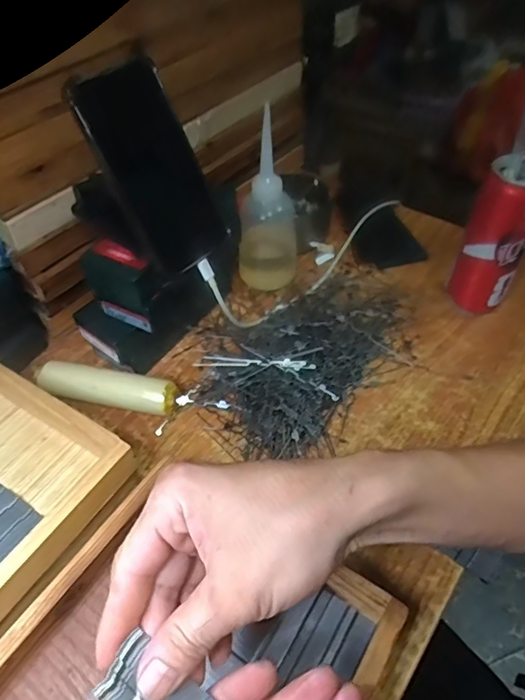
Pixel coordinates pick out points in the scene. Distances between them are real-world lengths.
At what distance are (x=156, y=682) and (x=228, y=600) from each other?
0.053 meters

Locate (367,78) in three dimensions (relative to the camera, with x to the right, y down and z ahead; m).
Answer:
(0.352, -0.916, 1.696)

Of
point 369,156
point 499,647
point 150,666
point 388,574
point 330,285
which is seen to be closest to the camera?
point 150,666

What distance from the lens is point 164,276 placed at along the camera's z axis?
0.394 m

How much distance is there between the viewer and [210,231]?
410 millimetres

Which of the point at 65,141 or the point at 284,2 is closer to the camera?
the point at 65,141

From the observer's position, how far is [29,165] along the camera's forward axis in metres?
0.408

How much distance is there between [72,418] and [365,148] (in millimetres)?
1707

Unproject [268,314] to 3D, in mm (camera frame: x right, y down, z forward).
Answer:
(6, -36, 510)

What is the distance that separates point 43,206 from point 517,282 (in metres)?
0.482

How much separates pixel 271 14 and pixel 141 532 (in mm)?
574

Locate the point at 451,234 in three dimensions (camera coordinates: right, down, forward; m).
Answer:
(0.221, -0.136, 0.591)

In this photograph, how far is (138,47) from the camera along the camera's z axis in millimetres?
450

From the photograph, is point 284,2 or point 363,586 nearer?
point 363,586

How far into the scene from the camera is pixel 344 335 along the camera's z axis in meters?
0.500

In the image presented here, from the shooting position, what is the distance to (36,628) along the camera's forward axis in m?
0.312

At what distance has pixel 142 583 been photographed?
9.33 inches

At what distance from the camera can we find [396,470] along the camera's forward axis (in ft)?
0.752

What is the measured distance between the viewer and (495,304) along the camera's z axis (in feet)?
1.673

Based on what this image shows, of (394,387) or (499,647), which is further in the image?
(499,647)

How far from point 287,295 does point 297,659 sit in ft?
1.142

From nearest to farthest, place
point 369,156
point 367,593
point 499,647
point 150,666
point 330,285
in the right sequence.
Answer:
point 150,666, point 367,593, point 330,285, point 499,647, point 369,156

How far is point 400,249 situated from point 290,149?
0.737ft
